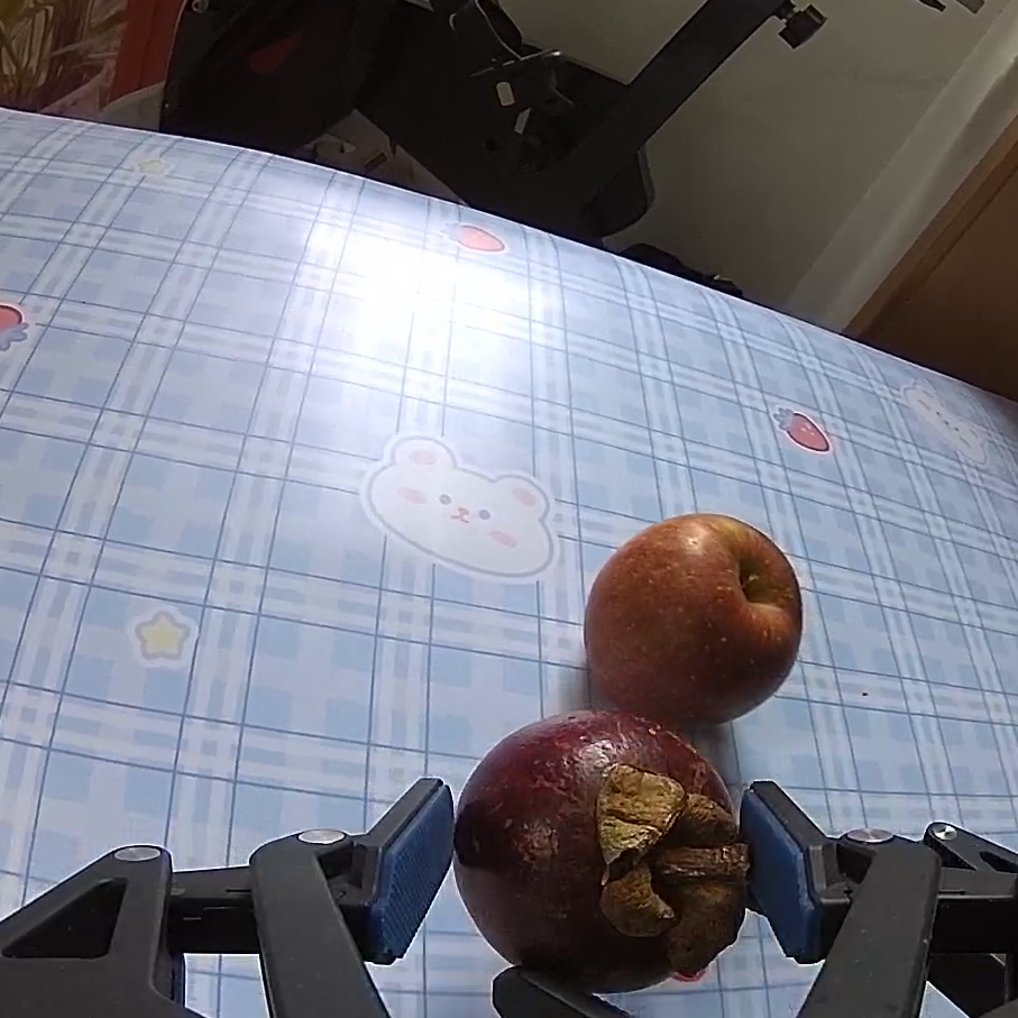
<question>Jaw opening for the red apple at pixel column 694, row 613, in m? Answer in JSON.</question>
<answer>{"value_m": 0.064}</answer>
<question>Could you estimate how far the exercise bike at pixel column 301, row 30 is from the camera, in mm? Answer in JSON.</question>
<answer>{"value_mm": 826}</answer>
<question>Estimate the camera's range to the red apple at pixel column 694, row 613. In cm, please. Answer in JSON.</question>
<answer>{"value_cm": 22.0}</answer>
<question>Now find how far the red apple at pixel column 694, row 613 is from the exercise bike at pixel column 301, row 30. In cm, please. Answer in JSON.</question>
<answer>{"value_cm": 101.7}</answer>
